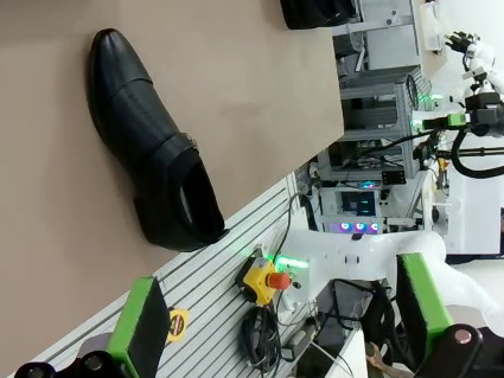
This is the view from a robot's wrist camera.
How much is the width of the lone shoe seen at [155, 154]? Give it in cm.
7.7 cm.

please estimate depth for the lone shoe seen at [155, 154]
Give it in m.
0.444 m.

